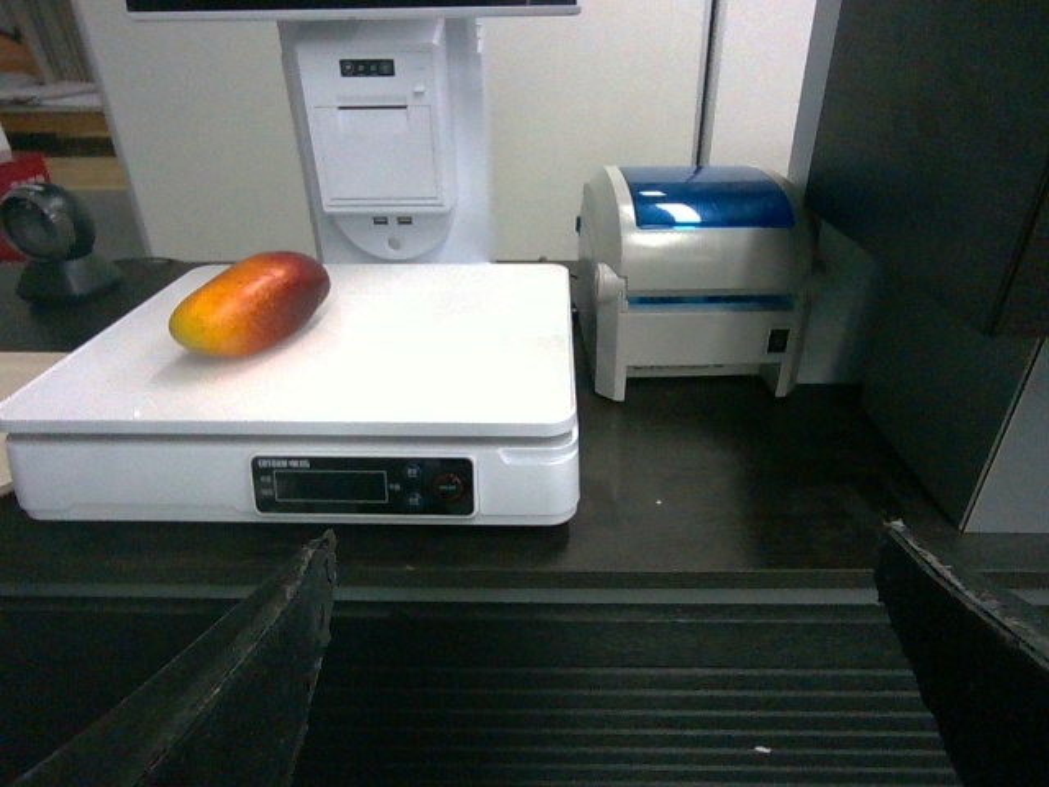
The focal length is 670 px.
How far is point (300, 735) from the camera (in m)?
0.09
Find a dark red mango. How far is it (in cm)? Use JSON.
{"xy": [248, 304], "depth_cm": 42.9}
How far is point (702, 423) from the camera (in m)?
0.54
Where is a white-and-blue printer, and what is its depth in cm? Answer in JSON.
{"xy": [697, 269], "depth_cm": 51.3}
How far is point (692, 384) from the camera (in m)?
0.60
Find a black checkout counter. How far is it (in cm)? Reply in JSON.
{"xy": [722, 492], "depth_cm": 46.5}
